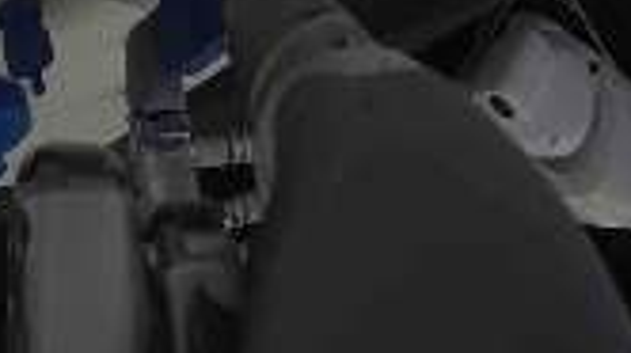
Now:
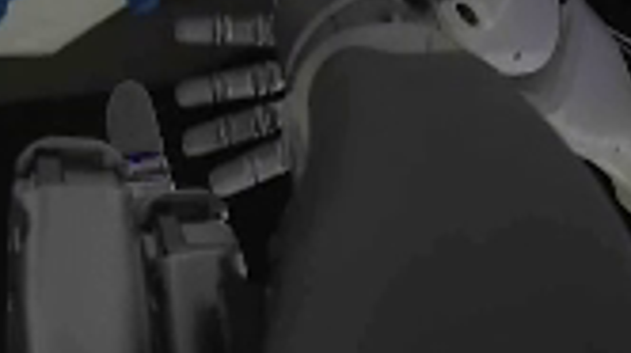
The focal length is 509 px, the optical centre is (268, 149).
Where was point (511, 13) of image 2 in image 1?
[546, 99]
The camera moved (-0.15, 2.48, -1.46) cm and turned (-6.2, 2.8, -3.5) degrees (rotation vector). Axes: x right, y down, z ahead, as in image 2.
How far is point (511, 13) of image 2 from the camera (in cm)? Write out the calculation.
Same point in image 1: (546, 99)
Lens distortion: too large to triangulate
Estimated depth ≈ 33.7 cm
